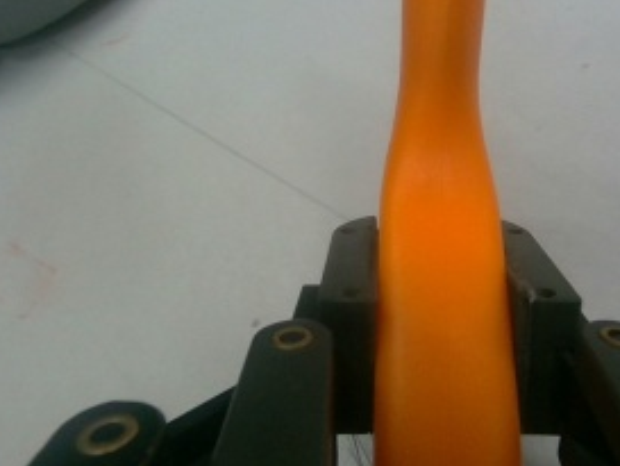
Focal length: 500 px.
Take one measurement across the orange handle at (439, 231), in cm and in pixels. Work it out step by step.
Physical size ≈ 2.1 cm
Endpoints: (382, 231), (500, 231)
Apparent size = 500 - 382 = 118 px
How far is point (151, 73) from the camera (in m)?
0.251
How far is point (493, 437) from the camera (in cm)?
7.2
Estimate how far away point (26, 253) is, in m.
0.225
